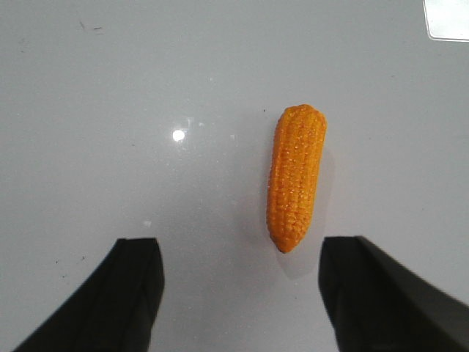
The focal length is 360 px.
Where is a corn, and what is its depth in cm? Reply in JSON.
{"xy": [300, 131], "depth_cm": 31.9}
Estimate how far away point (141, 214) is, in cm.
33.7
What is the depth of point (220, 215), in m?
0.333
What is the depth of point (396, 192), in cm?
33.4
